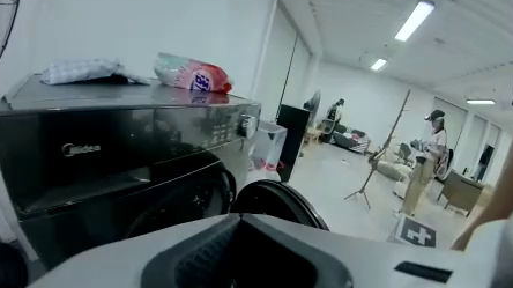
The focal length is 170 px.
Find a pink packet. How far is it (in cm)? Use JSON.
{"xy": [194, 76], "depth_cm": 53.0}
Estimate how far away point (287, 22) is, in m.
2.76
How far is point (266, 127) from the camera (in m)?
2.04
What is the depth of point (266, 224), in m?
0.09
